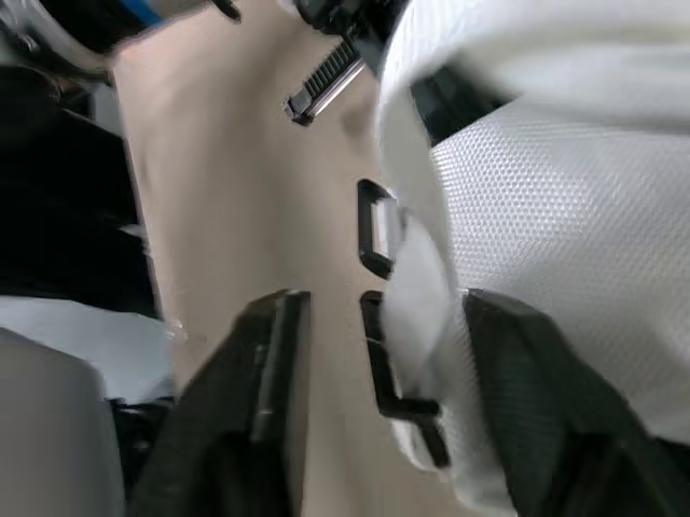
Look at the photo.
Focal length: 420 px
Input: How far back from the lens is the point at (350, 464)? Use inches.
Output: 6 inches.
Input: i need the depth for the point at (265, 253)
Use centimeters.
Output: The camera is 20 centimeters from the point at (265, 253).
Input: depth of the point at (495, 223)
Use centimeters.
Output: It's 10 centimeters away.
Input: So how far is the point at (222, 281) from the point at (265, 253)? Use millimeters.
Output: About 31 millimeters.
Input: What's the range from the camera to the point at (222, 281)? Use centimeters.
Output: 21 centimeters or so.
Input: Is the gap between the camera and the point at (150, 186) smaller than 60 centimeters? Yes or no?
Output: yes
